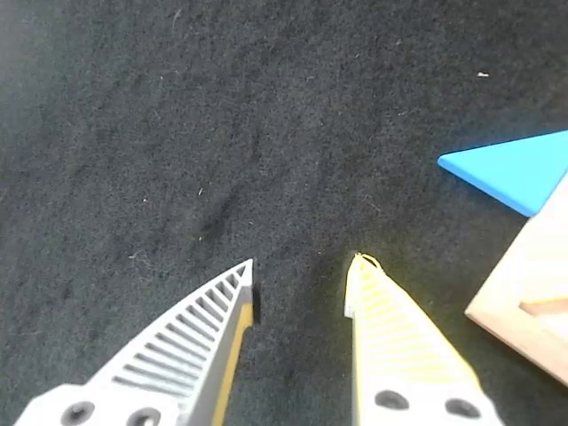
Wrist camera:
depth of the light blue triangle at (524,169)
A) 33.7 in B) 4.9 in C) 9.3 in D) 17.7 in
B
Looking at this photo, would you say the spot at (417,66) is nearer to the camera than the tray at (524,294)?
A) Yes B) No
B
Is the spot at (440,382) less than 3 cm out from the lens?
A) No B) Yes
A
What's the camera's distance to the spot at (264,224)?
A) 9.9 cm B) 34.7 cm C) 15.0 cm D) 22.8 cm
C
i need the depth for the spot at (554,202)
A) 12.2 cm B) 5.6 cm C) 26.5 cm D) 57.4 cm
A
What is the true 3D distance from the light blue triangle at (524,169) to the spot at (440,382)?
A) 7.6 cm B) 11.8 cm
A
